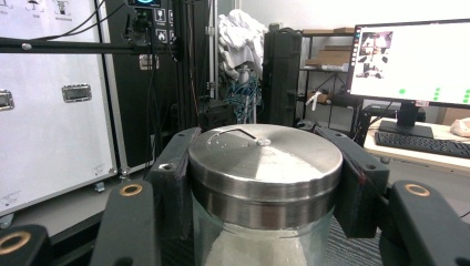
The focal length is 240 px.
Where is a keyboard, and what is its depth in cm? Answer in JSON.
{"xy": [449, 147], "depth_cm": 96.3}
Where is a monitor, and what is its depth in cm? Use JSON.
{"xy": [410, 63], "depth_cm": 108.3}
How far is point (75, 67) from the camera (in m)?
1.474
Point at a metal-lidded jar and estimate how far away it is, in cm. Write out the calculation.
Position in the image: (265, 167)
Endpoints: (194, 195), (333, 193)
Size in pixels = √((333 - 194)² + (195 - 193)²) = 139 px
True size ≈ 4.3 cm
Depth = focal length × true size / size in pixels = 240 × 4.3 / 139 = 7.4 cm
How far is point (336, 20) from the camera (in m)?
2.601
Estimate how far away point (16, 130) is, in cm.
132.2
